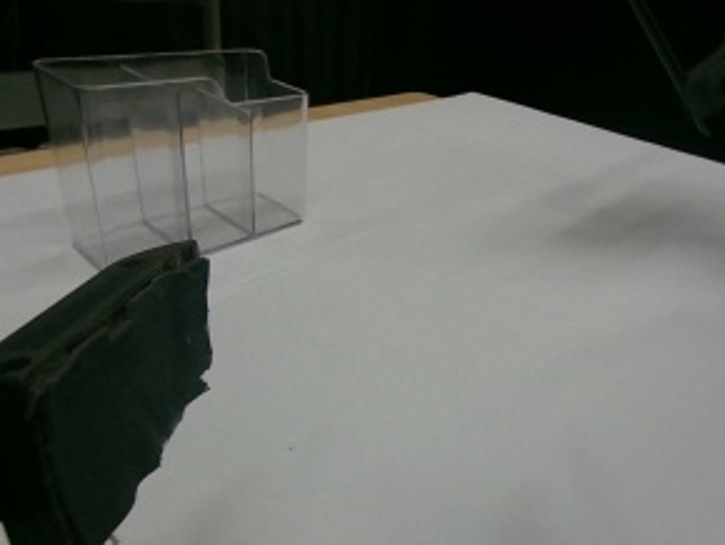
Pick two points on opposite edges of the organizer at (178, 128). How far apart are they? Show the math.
Physical size ≈ 13.1 cm
Edge pixels: (57, 165), (305, 129)
Apparent size = sqrt((305 - 57)^2 + (165 - 129)^2) = 251 px
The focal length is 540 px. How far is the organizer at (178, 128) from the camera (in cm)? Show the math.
Depth = focal length * physical size / apparent size = 540 * 13.1 / 251 = 28.2 cm
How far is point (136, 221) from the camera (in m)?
0.279
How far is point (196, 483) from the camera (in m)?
0.187
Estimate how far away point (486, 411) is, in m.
0.234
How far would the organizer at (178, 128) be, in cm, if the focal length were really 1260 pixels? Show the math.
Depth = focal length * physical size / apparent size = 1260 * 13.1 / 251 = 65.8 cm
